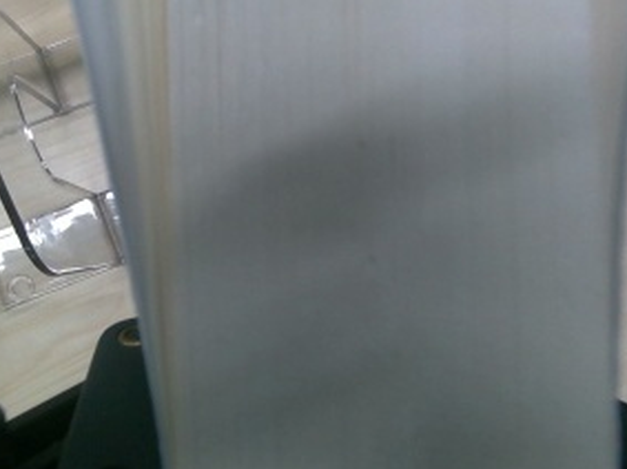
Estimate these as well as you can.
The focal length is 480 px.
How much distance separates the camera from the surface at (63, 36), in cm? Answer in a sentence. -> The distance between the lens and the surface at (63, 36) is 27.9 cm.
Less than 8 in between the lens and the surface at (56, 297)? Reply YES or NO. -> NO
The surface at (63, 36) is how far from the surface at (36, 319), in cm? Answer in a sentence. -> The actual distance between the surface at (36, 319) and the surface at (63, 36) is close to 17.6 cm.
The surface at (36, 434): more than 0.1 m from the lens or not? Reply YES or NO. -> NO
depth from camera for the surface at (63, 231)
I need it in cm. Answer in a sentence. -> In camera coordinates, the surface at (63, 231) has a depth of 28.0 cm.
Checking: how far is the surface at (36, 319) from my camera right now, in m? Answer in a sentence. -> The range from the camera to the surface at (36, 319) is 0.277 m.
